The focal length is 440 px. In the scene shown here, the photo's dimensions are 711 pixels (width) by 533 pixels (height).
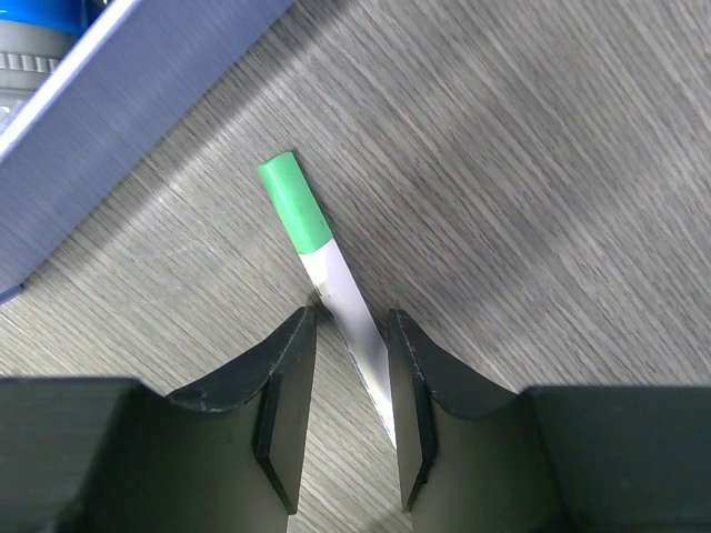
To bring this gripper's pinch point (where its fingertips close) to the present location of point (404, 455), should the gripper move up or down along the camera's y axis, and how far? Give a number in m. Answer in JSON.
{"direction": "down", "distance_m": 0.023}

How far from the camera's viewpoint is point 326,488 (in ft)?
0.583

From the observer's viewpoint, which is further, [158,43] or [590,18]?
[590,18]

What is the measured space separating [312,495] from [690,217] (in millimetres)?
172

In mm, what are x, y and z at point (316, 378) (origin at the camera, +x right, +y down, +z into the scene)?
(-15, 42, 161)

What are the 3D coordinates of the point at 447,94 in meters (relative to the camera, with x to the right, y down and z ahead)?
(0.027, -0.051, 0.129)

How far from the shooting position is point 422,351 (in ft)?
0.332

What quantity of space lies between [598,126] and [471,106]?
3.9 centimetres

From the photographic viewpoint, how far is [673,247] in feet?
0.463

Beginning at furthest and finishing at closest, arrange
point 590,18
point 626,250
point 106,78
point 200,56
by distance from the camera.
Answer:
point 626,250, point 590,18, point 200,56, point 106,78

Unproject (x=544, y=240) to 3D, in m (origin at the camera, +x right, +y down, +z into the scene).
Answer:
(0.061, -0.008, 0.142)

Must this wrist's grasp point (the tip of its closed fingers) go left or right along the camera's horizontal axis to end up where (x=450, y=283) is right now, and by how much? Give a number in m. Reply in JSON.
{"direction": "right", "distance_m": 0.034}

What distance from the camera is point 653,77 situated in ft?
0.411

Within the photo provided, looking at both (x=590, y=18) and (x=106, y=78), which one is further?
(x=590, y=18)

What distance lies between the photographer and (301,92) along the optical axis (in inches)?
5.11

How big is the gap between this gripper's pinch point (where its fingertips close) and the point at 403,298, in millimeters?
20

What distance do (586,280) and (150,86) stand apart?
0.139m

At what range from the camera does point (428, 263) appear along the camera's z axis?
14.6cm

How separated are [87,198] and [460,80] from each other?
0.114m

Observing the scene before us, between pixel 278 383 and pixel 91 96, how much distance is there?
0.061 meters

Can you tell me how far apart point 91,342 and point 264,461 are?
0.120 metres

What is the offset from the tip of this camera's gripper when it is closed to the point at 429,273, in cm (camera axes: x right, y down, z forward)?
(2.7, -1.5, -0.3)

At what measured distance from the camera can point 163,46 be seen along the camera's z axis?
0.263 ft

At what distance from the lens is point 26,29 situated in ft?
0.326

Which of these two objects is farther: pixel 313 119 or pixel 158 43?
pixel 313 119

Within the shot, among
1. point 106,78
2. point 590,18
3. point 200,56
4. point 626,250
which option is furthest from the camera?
point 626,250

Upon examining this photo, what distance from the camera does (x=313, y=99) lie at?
13.0 centimetres
